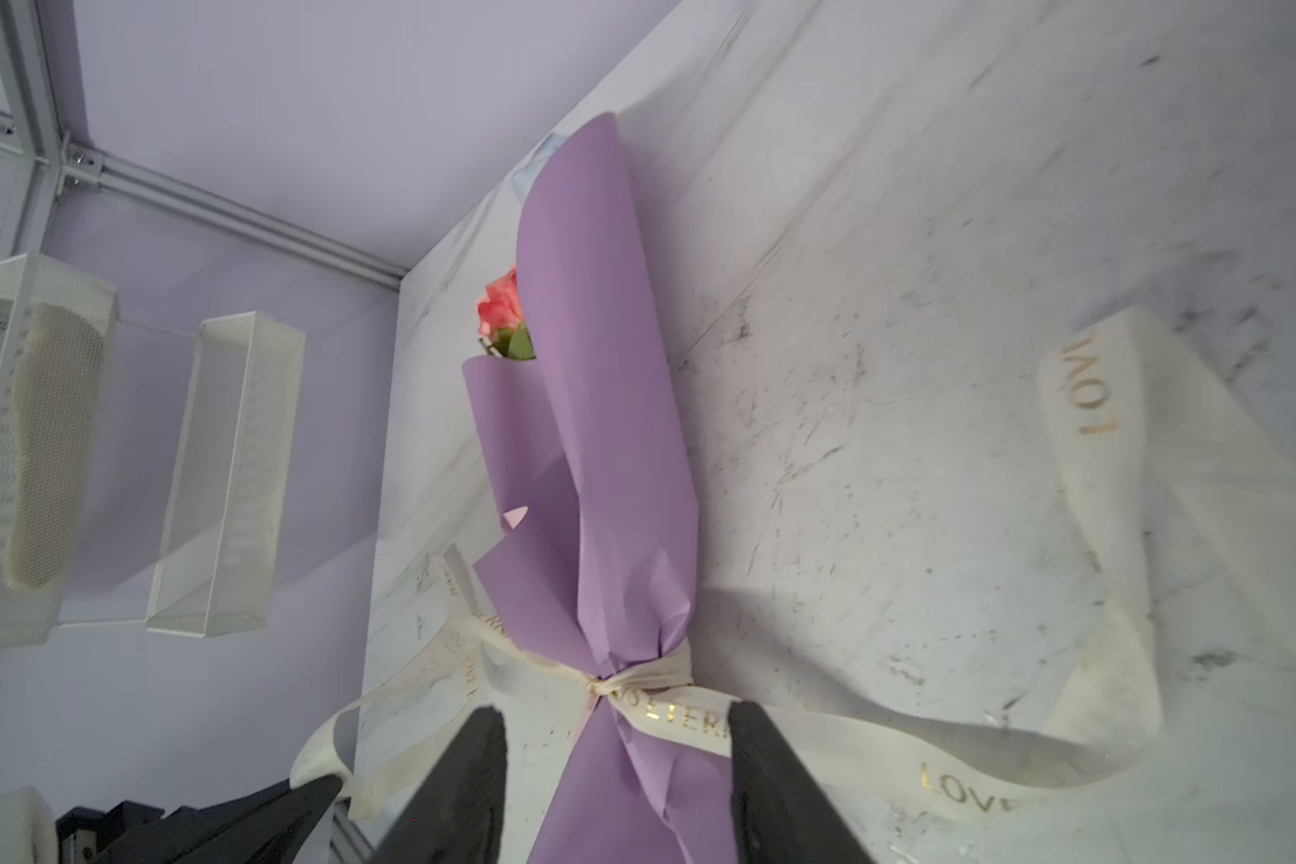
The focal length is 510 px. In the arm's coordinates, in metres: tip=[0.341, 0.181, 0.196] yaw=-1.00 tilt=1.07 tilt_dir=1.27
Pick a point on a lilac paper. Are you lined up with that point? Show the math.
Lilac paper: at (585, 577)
Spot straight below the gripper: (939, 650)
Gap right in the picture ≈ -0.110 m
Gap up in the picture ≈ 0.028 m
Picture right, in the arm's axes = (cos(yaw), sin(yaw)) = (cos(-1.00), sin(-1.00)) = (0.540, -0.841)
Picture up, in the arm's axes = (-sin(yaw), cos(yaw)) = (0.841, 0.540)
Move = gap right · picture right + gap up · picture up = -0.110 · (0.540, -0.841) + 0.028 · (0.841, 0.540) = (-0.036, 0.108) m
Goal = tip + move = (0.341, 0.181) + (-0.036, 0.108) = (0.305, 0.289) m
Length of the move = √((-0.036)² + 0.108²) = 0.114 m
Lined up (within 0.02 m)? 0.114 ≥ 0.02, so no
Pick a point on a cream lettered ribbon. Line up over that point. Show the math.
Cream lettered ribbon: at (1140, 407)
Spot straight below the gripper: (939, 650)
Gap right in the picture ≈ 0.074 m
Gap up in the picture ≈ 0.078 m
Picture right, in the arm's axes = (cos(yaw), sin(yaw)) = (cos(-1.00), sin(-1.00)) = (0.540, -0.841)
Picture up, in the arm's axes = (-sin(yaw), cos(yaw)) = (0.841, 0.540)
Move = gap right · picture right + gap up · picture up = 0.074 · (0.540, -0.841) + 0.078 · (0.841, 0.540) = (0.106, -0.020) m
Goal = tip + move = (0.341, 0.181) + (0.106, -0.020) = (0.447, 0.161) m
Length of the move = √(0.106² + (-0.020)²) = 0.108 m
Already lined up (within 0.02 m)? 0.108 ≥ 0.02, so no
